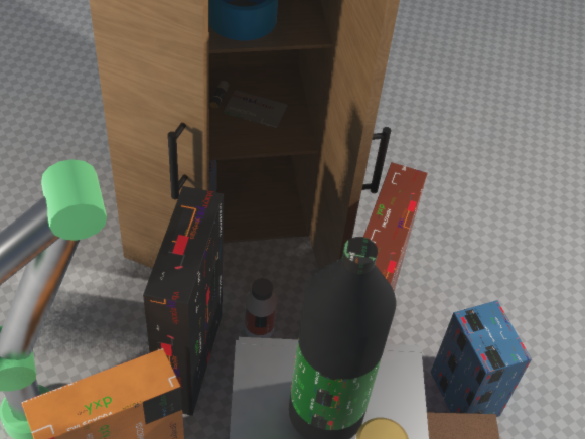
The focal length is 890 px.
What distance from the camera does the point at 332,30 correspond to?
3.760ft

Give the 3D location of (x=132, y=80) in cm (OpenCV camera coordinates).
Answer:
(-19.7, -17.2, 109.6)

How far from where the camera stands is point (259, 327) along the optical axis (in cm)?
131.1

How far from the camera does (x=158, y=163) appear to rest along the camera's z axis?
3.934 feet

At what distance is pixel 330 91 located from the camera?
1205mm

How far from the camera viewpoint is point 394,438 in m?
0.867

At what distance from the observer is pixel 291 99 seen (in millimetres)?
1374

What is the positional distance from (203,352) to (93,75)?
26.72 inches

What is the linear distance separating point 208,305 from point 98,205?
34.3cm

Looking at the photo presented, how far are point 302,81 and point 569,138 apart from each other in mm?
570

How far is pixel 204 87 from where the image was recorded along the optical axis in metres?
1.058

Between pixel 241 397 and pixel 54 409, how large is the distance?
0.216m

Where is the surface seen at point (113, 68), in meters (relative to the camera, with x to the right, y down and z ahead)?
(-0.221, -0.185, 1.096)

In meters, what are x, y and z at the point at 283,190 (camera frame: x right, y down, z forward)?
(-0.016, -0.049, 1.522)

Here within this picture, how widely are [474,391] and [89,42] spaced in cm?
101.7

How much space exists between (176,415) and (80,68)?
0.823m

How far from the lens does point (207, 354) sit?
129.0 cm

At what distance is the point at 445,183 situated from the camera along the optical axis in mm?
1565
